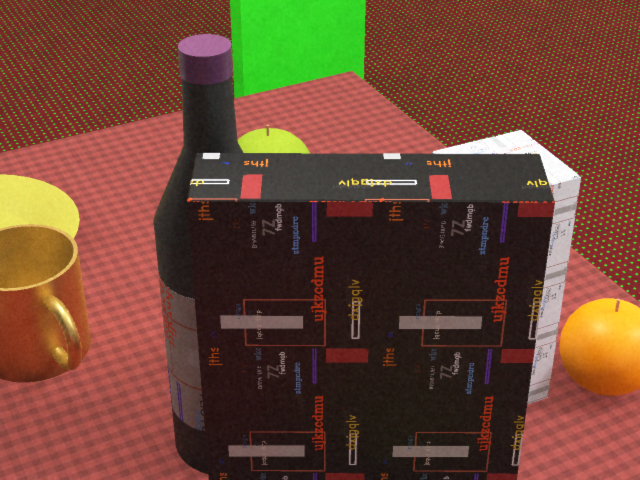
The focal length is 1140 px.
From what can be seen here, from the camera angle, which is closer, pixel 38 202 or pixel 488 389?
pixel 488 389

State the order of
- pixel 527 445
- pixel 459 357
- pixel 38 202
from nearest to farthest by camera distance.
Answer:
1. pixel 459 357
2. pixel 527 445
3. pixel 38 202

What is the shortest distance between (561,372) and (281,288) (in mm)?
335

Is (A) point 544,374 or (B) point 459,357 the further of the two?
(A) point 544,374

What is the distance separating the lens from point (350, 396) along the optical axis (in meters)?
0.651

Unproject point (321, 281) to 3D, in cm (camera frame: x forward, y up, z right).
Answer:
(60.5, -2.2, 0.1)

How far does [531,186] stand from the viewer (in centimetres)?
58.7

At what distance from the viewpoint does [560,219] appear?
0.743m

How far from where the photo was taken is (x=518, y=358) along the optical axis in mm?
634

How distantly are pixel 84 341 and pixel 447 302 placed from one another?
36.4cm

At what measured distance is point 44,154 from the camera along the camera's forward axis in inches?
44.69

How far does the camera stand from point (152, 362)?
2.861ft

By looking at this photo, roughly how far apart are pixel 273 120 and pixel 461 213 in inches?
25.03

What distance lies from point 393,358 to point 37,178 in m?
0.573

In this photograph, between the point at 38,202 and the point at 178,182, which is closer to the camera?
the point at 178,182

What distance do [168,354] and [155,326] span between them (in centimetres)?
17.1

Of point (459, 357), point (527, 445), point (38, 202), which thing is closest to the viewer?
point (459, 357)

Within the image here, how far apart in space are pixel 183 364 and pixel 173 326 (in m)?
0.028

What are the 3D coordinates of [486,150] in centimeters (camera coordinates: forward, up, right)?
(75.8, 6.0, 11.1)

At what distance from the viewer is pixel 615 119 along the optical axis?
279.9cm

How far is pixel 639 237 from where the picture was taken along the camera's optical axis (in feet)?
7.781

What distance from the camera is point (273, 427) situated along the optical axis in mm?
665

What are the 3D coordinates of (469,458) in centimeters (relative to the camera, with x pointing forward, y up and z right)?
(67.8, -13.0, 8.9)
